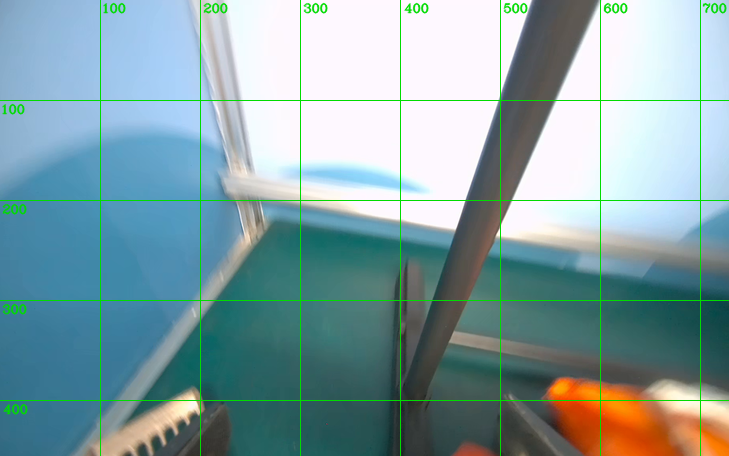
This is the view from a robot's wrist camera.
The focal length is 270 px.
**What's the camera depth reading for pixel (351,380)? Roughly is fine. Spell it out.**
Twenty-nine centimetres.

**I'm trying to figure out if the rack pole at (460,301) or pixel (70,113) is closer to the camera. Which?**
The rack pole at (460,301).

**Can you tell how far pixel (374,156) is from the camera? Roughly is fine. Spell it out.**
Forty-six centimetres.

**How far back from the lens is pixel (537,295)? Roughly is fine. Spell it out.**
Forty-three centimetres.

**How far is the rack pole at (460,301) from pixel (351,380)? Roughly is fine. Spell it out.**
Eighteen centimetres.

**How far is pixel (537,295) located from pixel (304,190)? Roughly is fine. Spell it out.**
Forty-one centimetres.

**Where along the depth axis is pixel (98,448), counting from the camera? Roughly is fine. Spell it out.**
Twenty-one centimetres.

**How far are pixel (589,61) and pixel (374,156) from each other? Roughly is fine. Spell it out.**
Thirty centimetres.

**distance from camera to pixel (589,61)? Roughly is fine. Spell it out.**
Thirty-six centimetres.

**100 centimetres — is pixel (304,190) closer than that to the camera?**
Yep.

